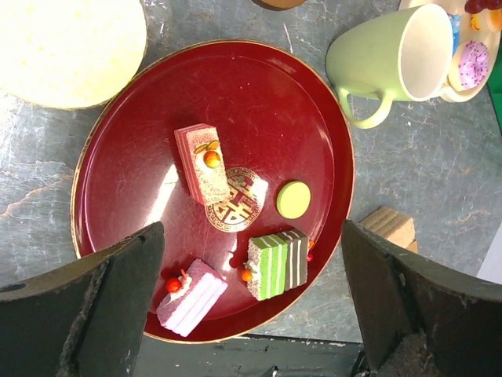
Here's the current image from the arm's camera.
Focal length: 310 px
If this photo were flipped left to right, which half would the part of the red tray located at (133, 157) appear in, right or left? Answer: right
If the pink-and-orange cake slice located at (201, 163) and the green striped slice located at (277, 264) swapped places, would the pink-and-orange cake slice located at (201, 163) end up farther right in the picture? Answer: yes
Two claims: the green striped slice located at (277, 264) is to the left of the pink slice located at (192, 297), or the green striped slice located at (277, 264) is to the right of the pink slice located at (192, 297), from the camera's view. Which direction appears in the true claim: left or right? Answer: right
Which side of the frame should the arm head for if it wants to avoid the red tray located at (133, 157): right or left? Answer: right
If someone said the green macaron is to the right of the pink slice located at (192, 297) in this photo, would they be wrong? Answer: no
